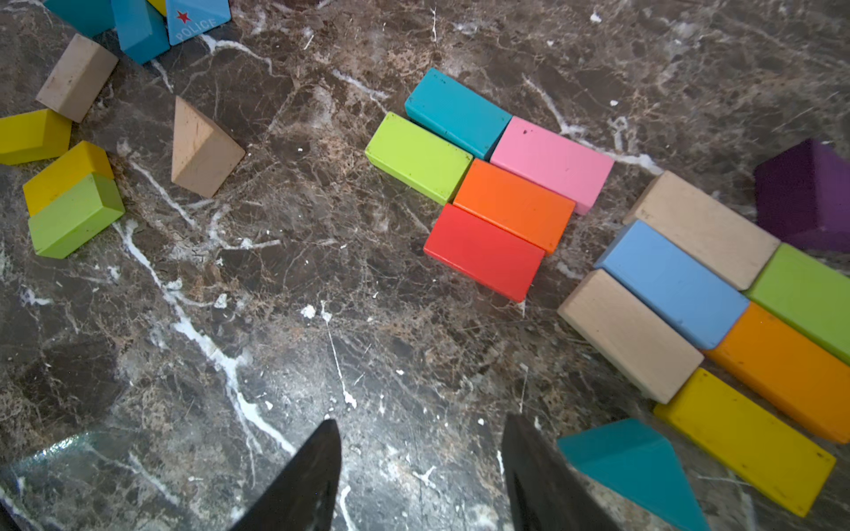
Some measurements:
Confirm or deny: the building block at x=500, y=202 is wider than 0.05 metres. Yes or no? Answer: no
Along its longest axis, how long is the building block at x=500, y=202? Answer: Estimated 0.060 metres.
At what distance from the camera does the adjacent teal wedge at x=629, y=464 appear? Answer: It's roughly 0.125 metres from the lens.
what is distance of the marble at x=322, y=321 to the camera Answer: Around 0.186 metres.
